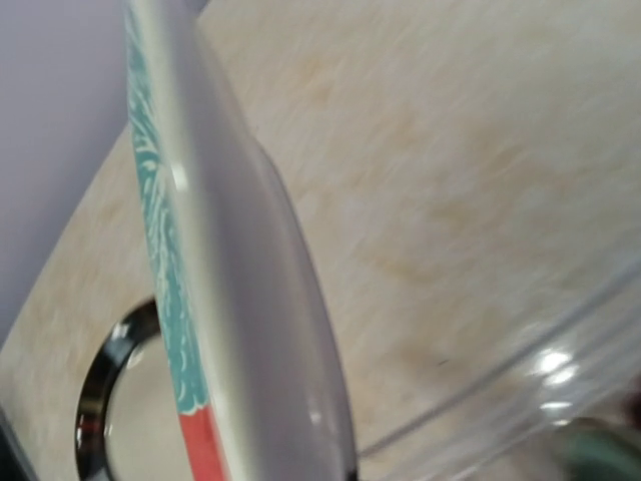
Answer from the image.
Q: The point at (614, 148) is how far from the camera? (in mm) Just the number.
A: 312
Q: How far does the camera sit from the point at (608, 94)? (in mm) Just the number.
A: 329
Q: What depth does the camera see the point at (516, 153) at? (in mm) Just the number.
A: 352
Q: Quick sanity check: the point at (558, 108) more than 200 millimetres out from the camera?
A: Yes.
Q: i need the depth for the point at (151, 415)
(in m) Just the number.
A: 0.438
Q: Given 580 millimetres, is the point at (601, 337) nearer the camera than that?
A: Yes.
